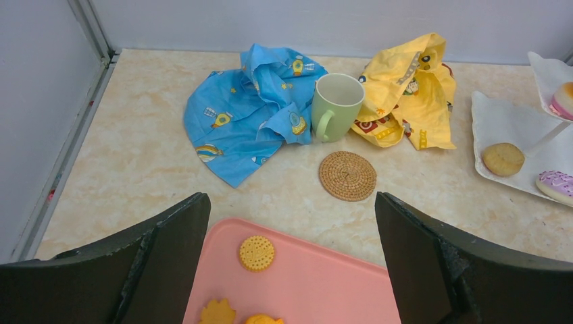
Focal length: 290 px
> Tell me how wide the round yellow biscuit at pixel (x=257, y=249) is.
1.8 in.
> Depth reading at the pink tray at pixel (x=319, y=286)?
15.1 in.
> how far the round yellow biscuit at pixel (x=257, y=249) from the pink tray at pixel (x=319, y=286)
3.7 in.
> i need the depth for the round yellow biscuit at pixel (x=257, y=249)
15.5 in.
